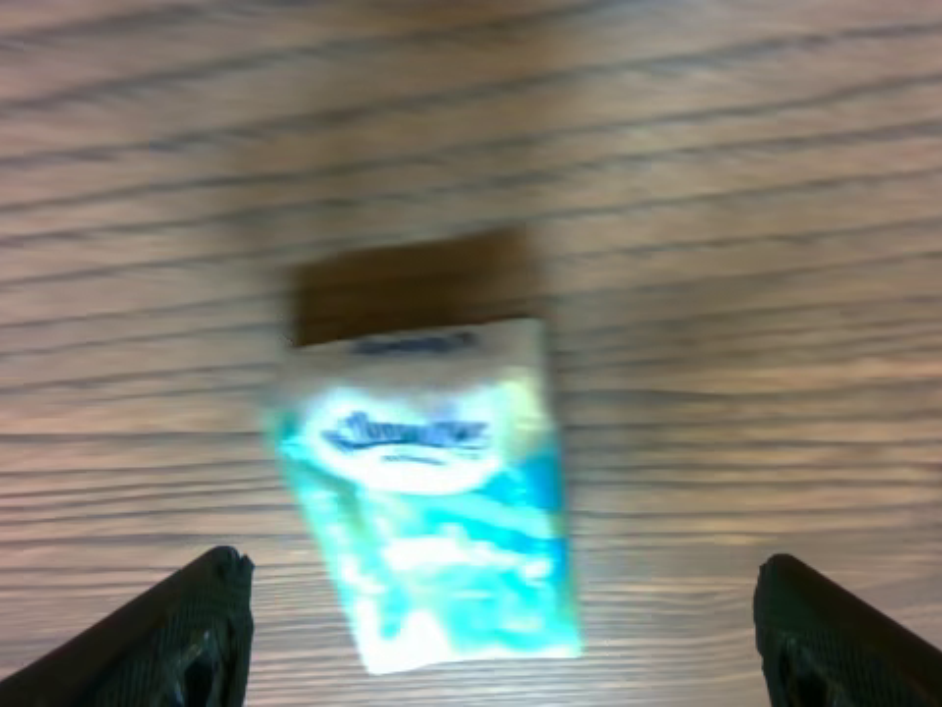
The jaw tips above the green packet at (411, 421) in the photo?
No.
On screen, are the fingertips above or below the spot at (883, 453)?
Below.
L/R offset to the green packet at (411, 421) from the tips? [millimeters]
19 mm to the left.
